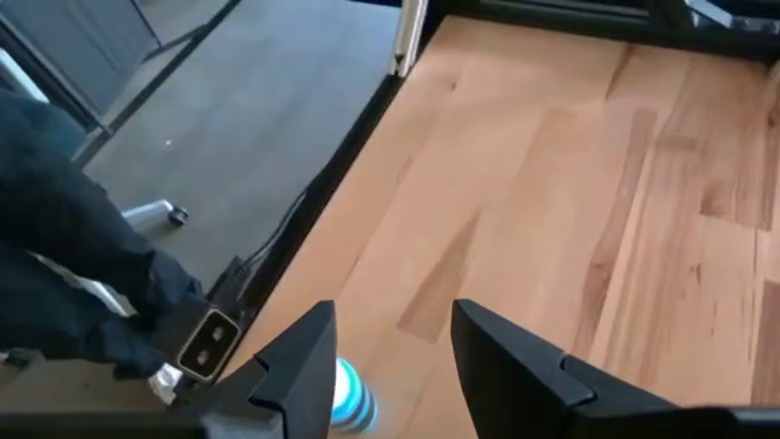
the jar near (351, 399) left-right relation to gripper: left
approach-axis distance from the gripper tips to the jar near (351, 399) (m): 0.083
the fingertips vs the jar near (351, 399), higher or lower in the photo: higher
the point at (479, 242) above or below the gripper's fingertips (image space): above
